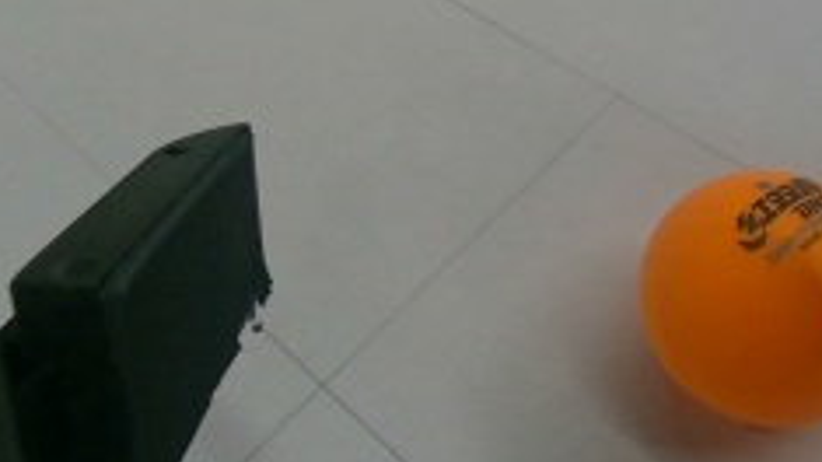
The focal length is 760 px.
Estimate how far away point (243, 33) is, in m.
0.196
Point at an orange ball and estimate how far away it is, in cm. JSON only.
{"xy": [757, 337], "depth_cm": 10.6}
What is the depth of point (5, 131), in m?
0.176
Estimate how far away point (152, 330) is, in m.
0.069
